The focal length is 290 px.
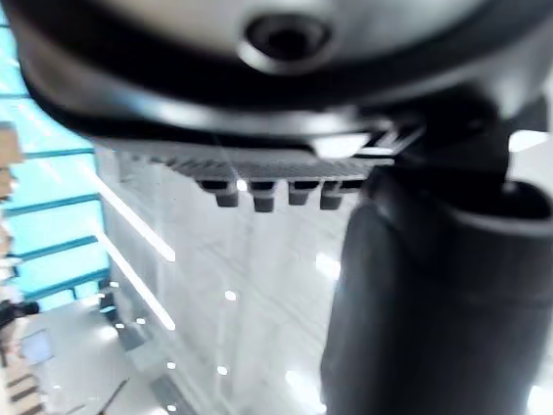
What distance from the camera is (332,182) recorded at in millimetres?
102

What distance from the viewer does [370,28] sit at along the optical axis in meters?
0.045

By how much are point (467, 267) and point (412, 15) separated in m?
0.038

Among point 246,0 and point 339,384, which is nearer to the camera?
point 246,0

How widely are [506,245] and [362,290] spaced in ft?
0.084

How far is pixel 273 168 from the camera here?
7.6 cm

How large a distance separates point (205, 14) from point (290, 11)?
12 millimetres

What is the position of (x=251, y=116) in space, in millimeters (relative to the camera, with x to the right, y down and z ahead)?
(-5, -16, 54)

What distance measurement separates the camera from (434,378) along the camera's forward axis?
4.8 cm

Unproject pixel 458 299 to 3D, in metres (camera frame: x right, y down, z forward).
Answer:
(0.028, 0.015, 0.044)

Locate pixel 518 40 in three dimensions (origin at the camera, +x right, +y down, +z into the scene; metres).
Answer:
(0.036, -0.025, 0.045)

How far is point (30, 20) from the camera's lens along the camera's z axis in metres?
0.042

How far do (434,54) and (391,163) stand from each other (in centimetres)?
2.3

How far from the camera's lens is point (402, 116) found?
51 millimetres

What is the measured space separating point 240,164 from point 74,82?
0.034 m

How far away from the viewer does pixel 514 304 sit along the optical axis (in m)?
0.044

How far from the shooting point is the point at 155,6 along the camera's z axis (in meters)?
0.043

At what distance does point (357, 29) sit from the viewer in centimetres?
4.5

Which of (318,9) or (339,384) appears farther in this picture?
(339,384)
